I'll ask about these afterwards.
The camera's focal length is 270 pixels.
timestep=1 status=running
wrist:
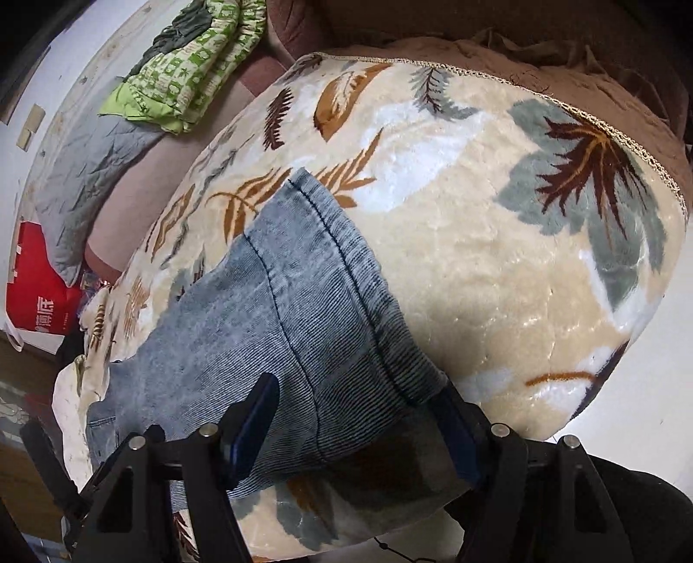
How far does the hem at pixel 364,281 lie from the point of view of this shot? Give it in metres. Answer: The depth of the hem at pixel 364,281 is 0.124m.
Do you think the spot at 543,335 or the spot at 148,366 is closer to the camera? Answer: Looking at the spot at 543,335 and the spot at 148,366, the camera sits closer to the spot at 543,335.
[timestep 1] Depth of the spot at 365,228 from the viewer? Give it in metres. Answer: Along the camera's viewing axis, the spot at 365,228 is 0.153m out.
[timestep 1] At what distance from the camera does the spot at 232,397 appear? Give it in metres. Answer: By my estimate, the spot at 232,397 is 0.147m from the camera.
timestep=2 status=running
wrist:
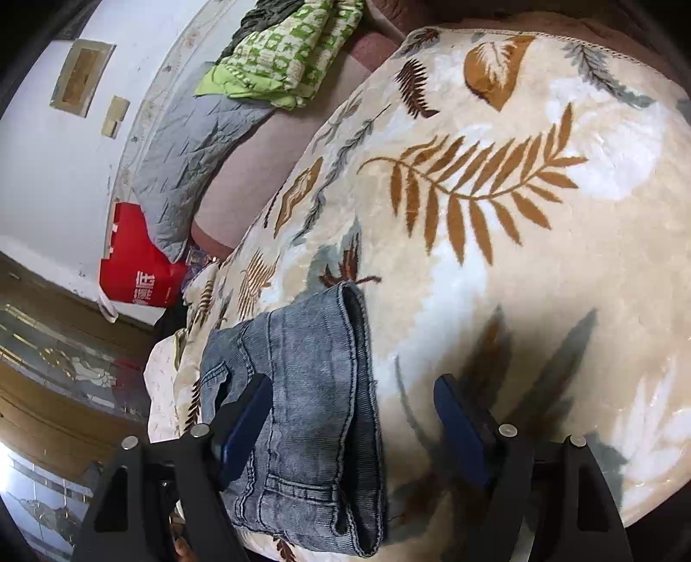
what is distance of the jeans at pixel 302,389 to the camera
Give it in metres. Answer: The jeans at pixel 302,389 lie at roughly 0.169m from the camera.
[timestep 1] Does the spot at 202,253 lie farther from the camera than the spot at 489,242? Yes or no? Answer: yes
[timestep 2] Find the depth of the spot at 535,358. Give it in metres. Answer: The spot at 535,358 appears at a camera distance of 0.095m.
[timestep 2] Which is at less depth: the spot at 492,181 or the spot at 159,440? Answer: Looking at the spot at 492,181 and the spot at 159,440, what sits nearer the lens is the spot at 492,181.
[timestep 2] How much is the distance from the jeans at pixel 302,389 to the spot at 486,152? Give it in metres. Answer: A straight line from the jeans at pixel 302,389 to the spot at 486,152 would be 0.212m long.
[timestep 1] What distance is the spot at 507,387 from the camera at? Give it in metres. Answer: The spot at 507,387 appears at a camera distance of 0.096m.
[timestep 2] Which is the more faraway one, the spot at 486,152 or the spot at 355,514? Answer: From the camera's viewpoint, the farther of the spot at 486,152 and the spot at 355,514 is the spot at 486,152.
